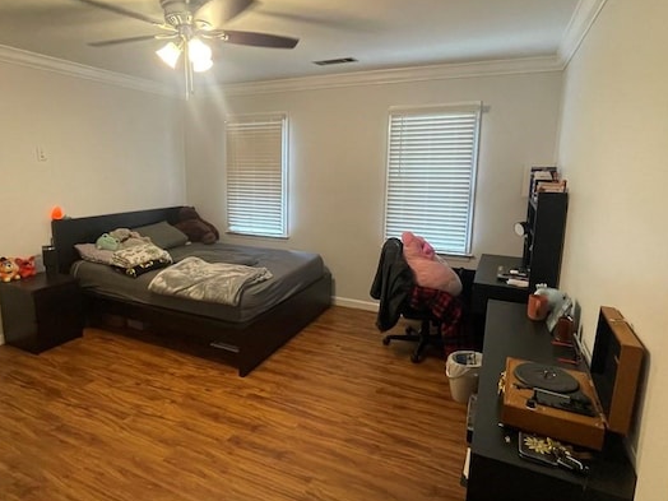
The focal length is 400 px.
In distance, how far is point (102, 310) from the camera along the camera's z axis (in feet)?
12.1

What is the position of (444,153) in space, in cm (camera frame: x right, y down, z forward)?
(108, -97, 400)

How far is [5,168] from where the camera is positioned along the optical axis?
3252 millimetres

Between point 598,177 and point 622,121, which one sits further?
point 598,177

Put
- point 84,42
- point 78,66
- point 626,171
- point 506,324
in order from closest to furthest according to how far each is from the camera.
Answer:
1. point 626,171
2. point 506,324
3. point 84,42
4. point 78,66

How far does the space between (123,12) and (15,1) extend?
0.89m

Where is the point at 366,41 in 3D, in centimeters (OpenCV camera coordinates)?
(25, -163, 305)

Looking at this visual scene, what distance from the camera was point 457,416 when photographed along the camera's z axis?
8.91 feet

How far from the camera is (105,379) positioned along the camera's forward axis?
9.63ft

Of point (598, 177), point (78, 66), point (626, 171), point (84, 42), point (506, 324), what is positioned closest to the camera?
point (626, 171)

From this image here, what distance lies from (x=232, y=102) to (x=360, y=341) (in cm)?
323

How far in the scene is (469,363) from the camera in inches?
111

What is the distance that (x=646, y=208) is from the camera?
4.42 feet

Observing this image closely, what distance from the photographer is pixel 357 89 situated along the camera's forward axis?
13.7 ft

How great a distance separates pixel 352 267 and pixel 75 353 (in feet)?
9.20

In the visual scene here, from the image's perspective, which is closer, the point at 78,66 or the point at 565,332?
the point at 565,332

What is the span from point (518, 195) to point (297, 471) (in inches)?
120

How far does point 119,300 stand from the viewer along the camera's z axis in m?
3.52

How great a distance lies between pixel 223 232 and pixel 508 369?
4.23m

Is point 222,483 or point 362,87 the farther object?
point 362,87

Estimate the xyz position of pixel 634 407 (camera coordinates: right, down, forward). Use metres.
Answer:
(0.91, 0.48, 1.31)

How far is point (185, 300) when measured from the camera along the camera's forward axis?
3218mm

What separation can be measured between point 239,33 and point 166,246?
111 inches
